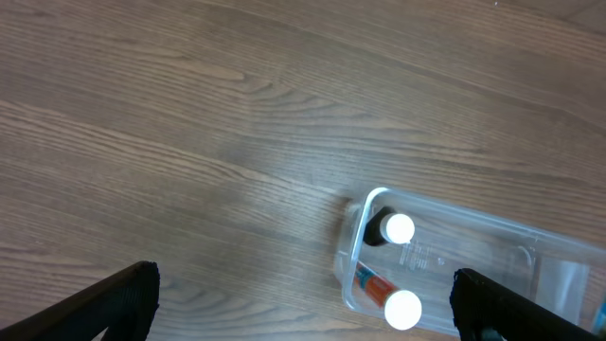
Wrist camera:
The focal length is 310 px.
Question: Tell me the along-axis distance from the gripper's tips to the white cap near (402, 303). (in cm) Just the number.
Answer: 12.0

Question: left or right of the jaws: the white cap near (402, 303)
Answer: right

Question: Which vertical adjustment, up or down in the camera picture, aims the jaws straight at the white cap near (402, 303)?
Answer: down

